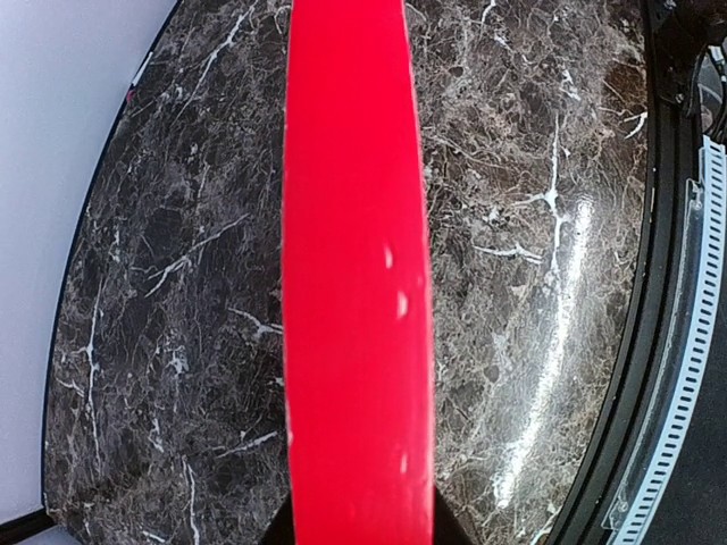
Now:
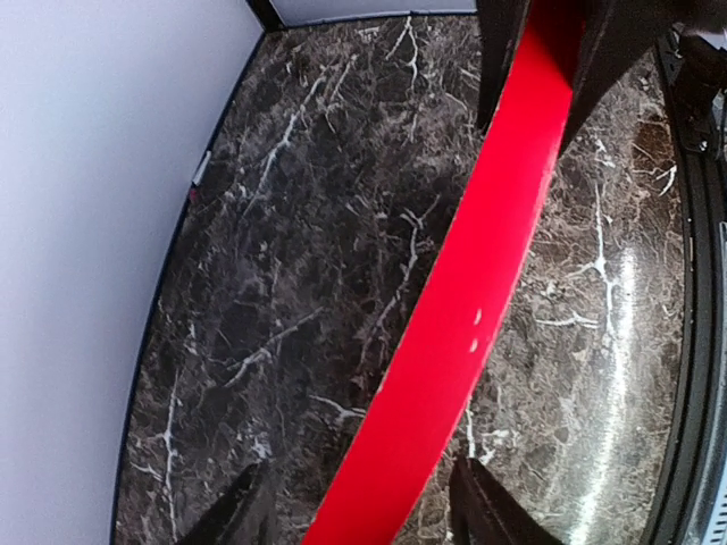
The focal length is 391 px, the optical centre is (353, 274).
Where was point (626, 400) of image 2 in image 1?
[564, 345]
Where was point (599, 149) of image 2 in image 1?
[565, 79]
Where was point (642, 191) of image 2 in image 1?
[606, 130]
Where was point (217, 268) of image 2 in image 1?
[146, 172]
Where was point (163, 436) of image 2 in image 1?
[85, 350]
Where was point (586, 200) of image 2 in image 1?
[544, 128]
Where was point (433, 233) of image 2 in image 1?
hidden
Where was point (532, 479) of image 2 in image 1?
[456, 418]
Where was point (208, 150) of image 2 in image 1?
[150, 51]
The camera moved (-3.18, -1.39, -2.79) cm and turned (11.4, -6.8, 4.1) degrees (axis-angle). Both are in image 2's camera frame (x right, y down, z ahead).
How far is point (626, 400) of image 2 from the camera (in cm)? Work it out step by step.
Same point in image 1: (564, 345)
Lens distortion: too large to triangulate
Estimated depth ≈ 32.4 cm
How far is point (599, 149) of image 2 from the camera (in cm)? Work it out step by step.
Same point in image 1: (565, 79)
Lens distortion: too large to triangulate
Estimated depth ≈ 40.6 cm
